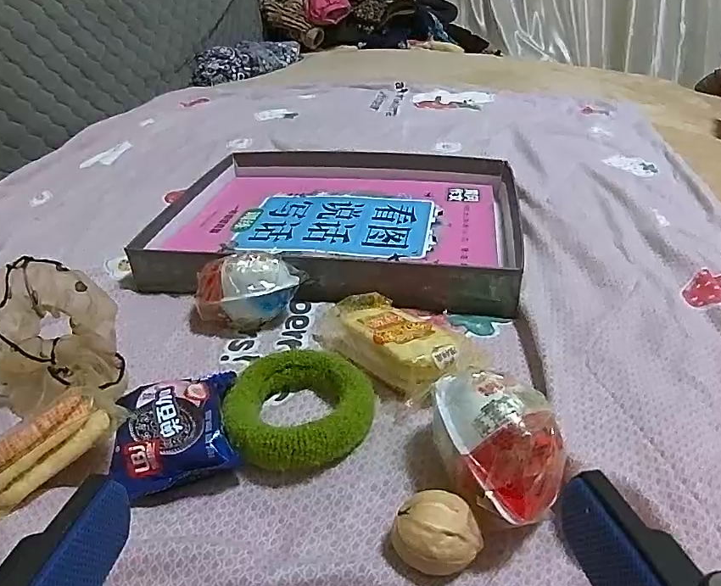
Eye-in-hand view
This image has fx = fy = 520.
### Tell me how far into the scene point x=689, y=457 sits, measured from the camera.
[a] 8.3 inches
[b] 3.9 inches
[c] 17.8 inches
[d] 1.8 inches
a

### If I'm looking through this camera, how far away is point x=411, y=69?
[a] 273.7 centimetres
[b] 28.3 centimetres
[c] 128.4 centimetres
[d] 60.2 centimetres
c

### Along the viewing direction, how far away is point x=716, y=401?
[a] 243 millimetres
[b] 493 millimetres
a

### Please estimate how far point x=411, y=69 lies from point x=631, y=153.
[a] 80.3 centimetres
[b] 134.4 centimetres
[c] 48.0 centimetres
a

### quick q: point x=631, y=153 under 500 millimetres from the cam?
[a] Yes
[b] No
b

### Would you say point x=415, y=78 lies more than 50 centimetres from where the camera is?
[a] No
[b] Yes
b

